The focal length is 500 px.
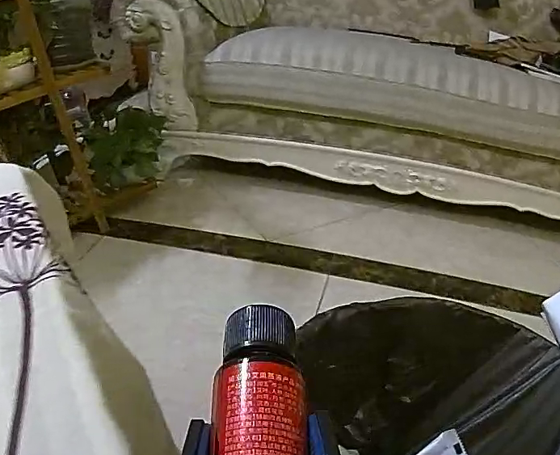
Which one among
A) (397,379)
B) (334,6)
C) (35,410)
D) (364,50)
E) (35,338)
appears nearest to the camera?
(35,410)

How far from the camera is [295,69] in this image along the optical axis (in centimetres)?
138.2

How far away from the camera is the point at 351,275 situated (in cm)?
127.2

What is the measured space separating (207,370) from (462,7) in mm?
1615

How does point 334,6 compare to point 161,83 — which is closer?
point 161,83

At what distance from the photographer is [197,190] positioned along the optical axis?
161.5 centimetres

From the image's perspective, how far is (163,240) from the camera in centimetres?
137.5

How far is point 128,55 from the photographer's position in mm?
2498

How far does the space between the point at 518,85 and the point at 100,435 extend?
143.9cm

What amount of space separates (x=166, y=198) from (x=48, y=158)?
412mm

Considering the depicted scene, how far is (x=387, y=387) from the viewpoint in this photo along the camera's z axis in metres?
0.366

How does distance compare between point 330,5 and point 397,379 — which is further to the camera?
point 330,5

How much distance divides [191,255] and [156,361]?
0.385 meters

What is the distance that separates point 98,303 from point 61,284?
3.170 feet

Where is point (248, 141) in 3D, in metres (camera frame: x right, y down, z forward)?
(-0.097, -0.275, 1.553)

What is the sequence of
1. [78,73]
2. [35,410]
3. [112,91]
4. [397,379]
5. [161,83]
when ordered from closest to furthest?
1. [35,410]
2. [397,379]
3. [78,73]
4. [161,83]
5. [112,91]

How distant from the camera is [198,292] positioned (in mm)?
1195

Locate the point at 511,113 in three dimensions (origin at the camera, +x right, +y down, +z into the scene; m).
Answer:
(0.647, -0.341, 1.268)

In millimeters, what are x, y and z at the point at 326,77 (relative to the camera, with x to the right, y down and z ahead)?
(134, -430, 1370)

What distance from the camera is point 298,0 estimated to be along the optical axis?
1854 mm

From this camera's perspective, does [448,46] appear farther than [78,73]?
Yes

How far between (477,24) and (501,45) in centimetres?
33.1

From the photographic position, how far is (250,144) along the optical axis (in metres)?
1.558
